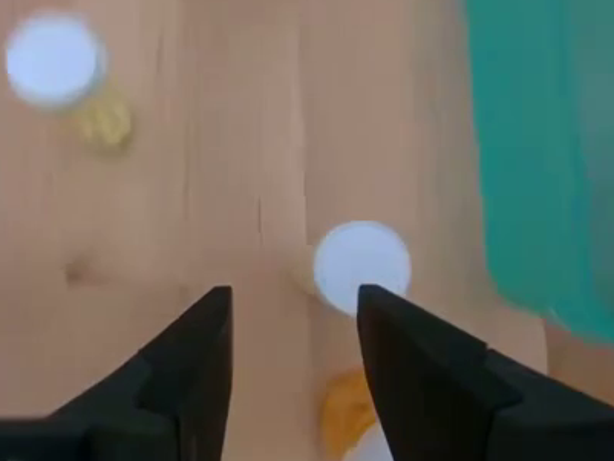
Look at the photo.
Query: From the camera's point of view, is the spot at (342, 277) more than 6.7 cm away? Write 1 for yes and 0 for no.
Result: 1
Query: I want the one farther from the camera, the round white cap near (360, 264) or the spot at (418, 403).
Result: Probably the round white cap near (360, 264).
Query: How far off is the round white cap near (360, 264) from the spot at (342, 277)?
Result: Straight line: 0.6 cm.
